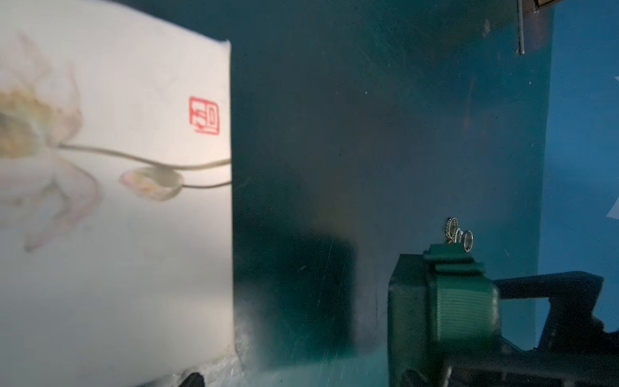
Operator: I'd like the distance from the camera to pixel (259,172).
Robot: 12.4 cm.
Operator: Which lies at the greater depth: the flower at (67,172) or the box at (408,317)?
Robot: The box.
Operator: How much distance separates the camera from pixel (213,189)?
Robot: 11.0 cm.
